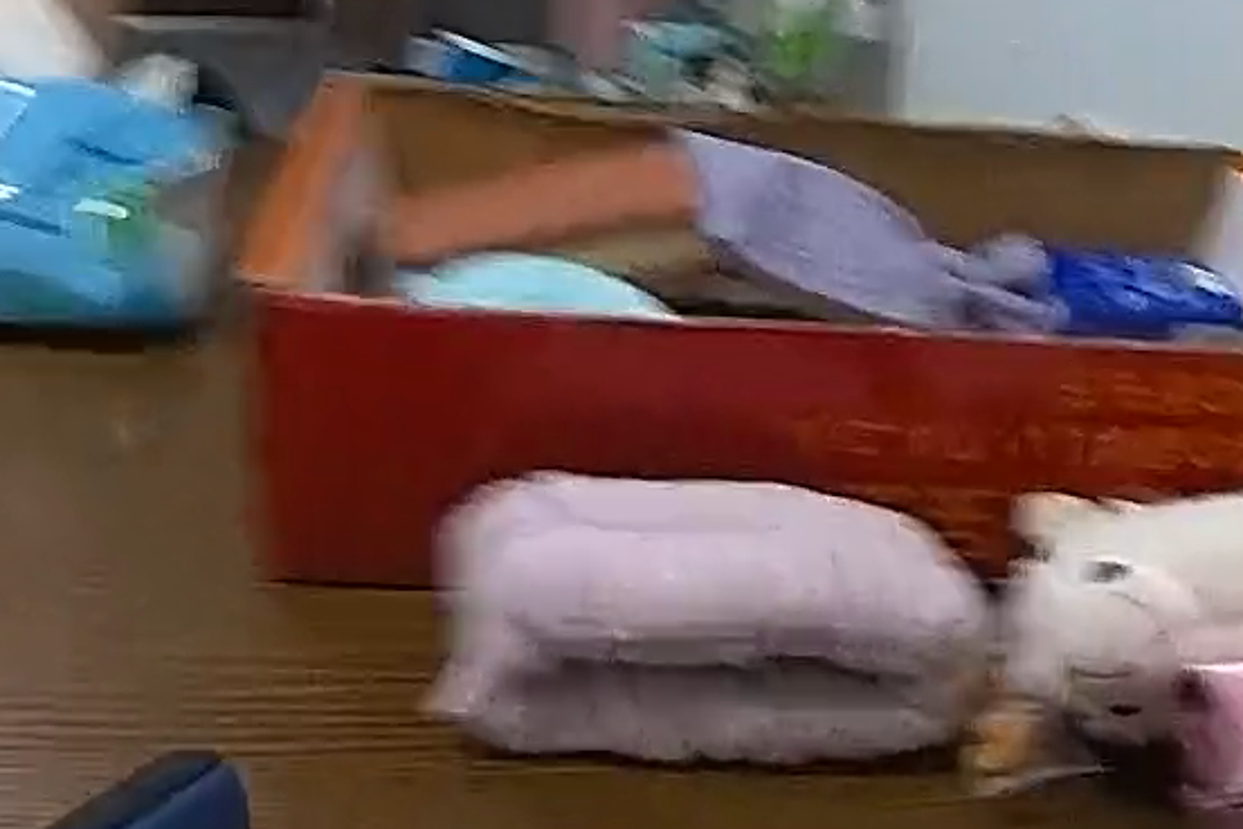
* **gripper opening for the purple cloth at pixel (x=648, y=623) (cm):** 5.6
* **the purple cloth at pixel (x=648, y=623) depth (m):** 0.316
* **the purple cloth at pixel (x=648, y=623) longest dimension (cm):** 10.9
